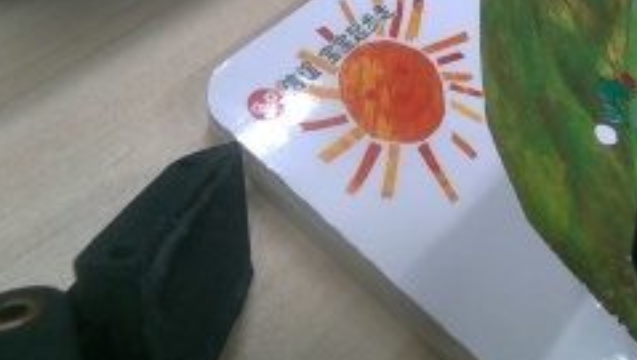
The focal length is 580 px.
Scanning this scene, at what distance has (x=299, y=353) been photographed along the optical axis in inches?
4.05

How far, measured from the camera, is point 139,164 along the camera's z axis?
0.112 metres

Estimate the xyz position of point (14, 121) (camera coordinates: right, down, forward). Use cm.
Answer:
(-5.5, -1.1, 11.1)

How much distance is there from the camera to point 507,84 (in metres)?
0.118

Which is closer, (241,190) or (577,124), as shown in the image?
(241,190)

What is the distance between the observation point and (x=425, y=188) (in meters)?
0.105

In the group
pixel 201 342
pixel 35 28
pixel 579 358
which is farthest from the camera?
pixel 35 28

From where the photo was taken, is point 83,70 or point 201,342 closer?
point 201,342

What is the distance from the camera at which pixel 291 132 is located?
0.105m

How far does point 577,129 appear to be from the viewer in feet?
0.382

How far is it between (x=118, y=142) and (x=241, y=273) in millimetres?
42

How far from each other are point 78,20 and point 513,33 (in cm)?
9.2

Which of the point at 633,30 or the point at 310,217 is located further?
the point at 633,30

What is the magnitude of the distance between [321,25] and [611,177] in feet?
0.220

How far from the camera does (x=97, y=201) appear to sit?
0.355 feet

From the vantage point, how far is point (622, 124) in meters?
0.119

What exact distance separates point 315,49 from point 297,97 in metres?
0.011

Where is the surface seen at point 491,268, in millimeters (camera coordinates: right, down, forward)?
(31, 16, 101)

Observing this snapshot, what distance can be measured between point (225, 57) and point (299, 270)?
4.8 centimetres

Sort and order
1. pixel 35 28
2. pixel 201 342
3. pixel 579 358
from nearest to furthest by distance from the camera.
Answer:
pixel 201 342, pixel 579 358, pixel 35 28

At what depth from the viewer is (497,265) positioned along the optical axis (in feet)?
0.332

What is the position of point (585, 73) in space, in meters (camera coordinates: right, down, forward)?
(0.060, -0.024, 0.123)
